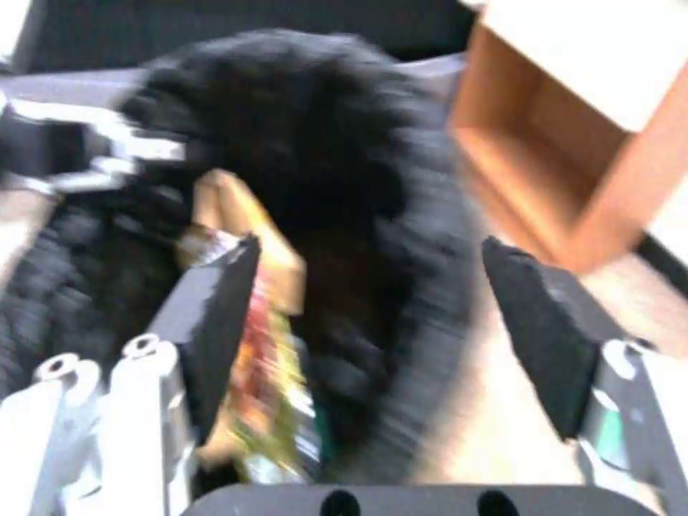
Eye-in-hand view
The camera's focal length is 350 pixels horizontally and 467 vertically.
Has pixel (125,160) got more than 13 centimetres of space between it and the camera?
a: No
b: Yes
=> b
Where along the depth axis is pixel (29,79), counting from the camera?
a: 14 centimetres
b: 53 centimetres
c: 22 centimetres
d: 34 centimetres
=> b
Distance of pixel (288,370) from the lens?
a: 26 centimetres
b: 57 centimetres
=> a
Pixel (653,56) or pixel (486,72): which one is nearer the camera?
a: pixel (486,72)
b: pixel (653,56)
=> b
Work out how far pixel (505,99) is from the camera's viewpoint.
a: 205 centimetres
b: 95 centimetres
c: 20 centimetres
d: 44 centimetres
=> b
Checking: how far is pixel (631,95) from my camera right now?
a: 55 centimetres
b: 92 centimetres
c: 155 centimetres
=> a
